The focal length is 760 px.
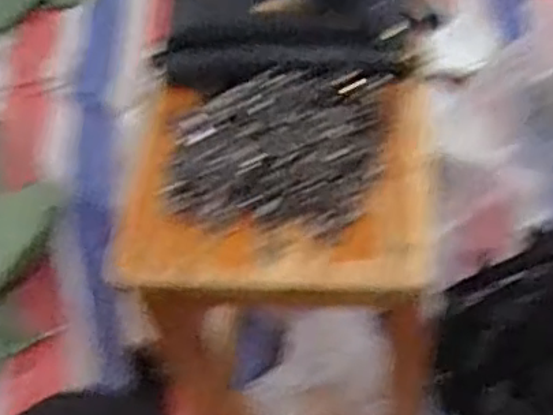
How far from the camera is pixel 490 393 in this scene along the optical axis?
803mm

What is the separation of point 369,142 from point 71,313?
1.789 feet

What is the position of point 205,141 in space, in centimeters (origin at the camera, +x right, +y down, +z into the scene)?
(-5.2, -4.9, 57.0)

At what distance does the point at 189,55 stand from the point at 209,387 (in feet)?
1.16

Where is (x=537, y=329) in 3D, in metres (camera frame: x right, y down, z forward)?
(0.281, 0.132, 0.810)

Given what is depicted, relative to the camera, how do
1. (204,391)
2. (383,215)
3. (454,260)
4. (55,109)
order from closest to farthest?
(383,215)
(204,391)
(454,260)
(55,109)

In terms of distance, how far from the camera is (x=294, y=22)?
621mm

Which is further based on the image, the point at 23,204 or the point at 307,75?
the point at 23,204

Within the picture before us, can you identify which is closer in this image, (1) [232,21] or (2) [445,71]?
(1) [232,21]

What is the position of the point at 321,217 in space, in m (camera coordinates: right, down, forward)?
(0.032, 0.007, 0.540)

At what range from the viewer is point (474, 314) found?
2.892 feet

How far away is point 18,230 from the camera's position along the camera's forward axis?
0.95m

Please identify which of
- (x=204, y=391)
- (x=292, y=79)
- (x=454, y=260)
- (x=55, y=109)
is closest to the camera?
(x=292, y=79)

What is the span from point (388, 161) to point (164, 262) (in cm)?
17.8

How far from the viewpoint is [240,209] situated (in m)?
0.54

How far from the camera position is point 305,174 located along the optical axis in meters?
0.56

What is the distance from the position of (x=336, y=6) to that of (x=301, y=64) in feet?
0.18

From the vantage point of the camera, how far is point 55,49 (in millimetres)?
1277

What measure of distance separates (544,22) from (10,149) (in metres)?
0.75

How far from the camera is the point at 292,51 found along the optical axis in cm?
62.3

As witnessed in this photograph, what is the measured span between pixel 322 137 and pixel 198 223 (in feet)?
0.38

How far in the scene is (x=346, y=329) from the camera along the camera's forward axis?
2.374ft

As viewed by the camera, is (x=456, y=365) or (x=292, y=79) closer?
(x=292, y=79)
